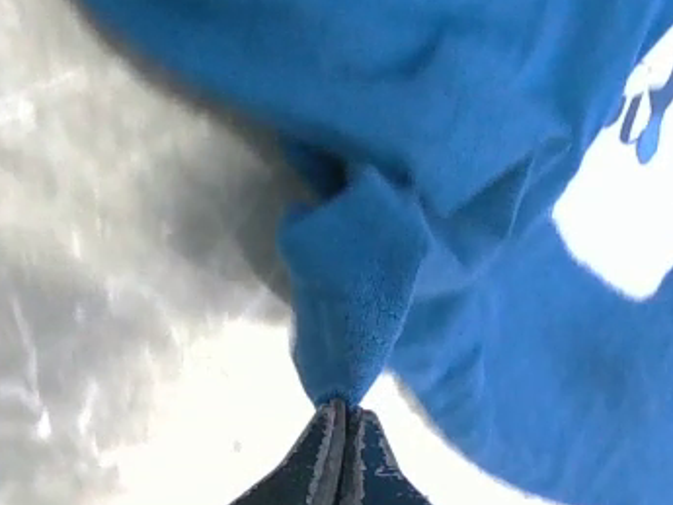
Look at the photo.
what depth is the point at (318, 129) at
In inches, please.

9 inches.

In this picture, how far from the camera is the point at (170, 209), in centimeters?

23 centimeters.

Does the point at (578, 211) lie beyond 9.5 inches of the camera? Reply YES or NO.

YES.

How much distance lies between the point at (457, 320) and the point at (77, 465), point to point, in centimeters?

14 centimeters.

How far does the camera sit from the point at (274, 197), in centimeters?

24 centimeters.

